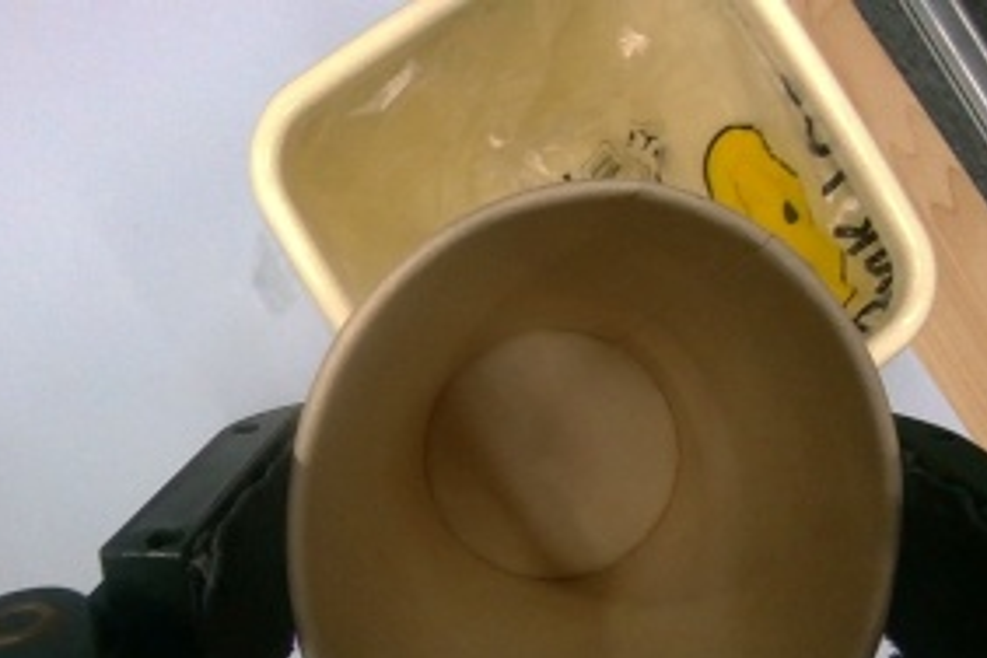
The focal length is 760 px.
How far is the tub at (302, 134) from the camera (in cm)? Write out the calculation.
Real size ≈ 18.0 cm
Edges: (253, 141), (896, 186)
Size in pixels = √((896 - 253)² + (186 - 141)²) = 645 px
Depth = focal length × real size / size in pixels = 760 × 18.0 / 645 = 21.2 cm
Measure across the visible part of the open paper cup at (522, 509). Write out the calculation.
Real size ≈ 6.5 cm
Edges: (292, 509), (894, 509)
Size in pixels = 894 - 292 = 602 px
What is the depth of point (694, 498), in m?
0.146
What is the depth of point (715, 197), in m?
0.294
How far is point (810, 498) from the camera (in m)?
0.097
